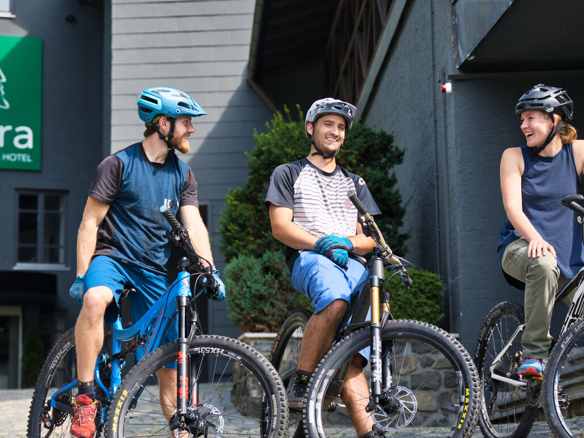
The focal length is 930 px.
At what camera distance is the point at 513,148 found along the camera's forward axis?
453 cm

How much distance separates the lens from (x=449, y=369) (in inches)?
159

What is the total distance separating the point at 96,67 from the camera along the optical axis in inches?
1025

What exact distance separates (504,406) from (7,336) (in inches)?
940

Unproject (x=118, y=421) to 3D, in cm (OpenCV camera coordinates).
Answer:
(-69, 81, 368)

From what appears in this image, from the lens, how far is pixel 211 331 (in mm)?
17551

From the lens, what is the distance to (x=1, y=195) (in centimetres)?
2514

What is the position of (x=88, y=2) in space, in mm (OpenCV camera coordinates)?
(-5796, -6170, 26373)

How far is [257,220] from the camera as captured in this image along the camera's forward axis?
1099 cm

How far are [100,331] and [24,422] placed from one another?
13.6 ft

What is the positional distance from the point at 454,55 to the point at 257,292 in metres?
3.09

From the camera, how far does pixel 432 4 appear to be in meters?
8.97

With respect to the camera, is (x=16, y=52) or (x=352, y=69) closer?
(x=352, y=69)

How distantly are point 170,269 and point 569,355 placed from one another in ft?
47.4

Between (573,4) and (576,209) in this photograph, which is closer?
(576,209)

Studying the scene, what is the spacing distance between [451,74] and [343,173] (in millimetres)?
3899

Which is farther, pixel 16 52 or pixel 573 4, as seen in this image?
pixel 16 52

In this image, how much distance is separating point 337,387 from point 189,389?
64cm

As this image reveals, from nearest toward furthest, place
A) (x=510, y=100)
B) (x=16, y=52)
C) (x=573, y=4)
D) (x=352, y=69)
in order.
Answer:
(x=573, y=4)
(x=510, y=100)
(x=352, y=69)
(x=16, y=52)

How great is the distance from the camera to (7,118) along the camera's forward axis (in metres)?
24.7

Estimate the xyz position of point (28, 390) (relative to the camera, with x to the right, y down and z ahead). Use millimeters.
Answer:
(-3366, 2195, 11778)

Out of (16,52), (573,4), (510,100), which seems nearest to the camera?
(573,4)

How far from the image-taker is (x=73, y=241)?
82.3ft
